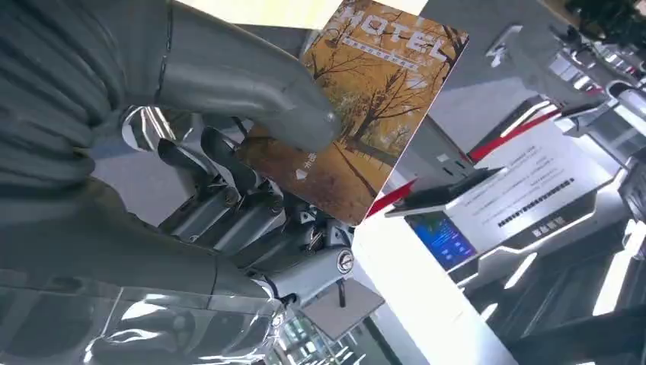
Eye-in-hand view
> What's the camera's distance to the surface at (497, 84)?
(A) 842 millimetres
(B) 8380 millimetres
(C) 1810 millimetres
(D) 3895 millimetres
D
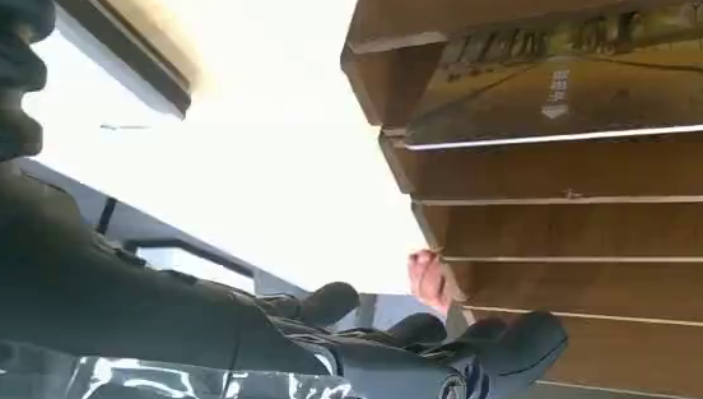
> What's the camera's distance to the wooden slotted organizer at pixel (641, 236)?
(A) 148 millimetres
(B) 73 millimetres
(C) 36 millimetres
A
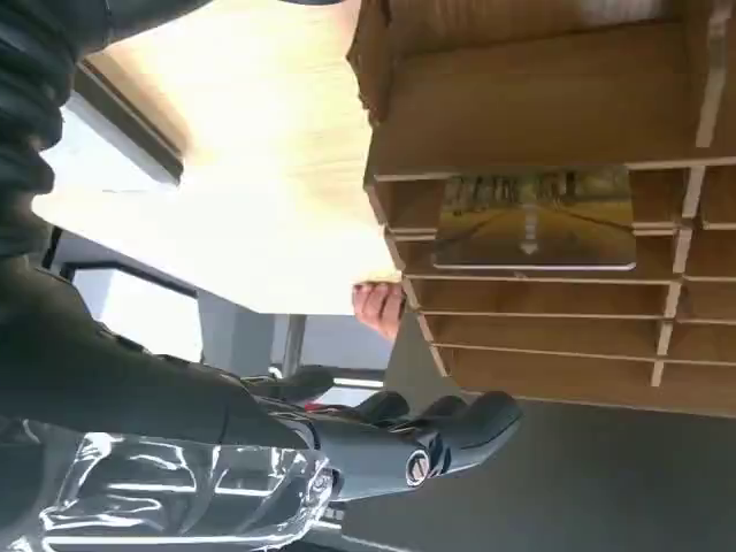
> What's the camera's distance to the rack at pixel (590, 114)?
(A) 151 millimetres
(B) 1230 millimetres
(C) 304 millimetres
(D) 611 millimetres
A
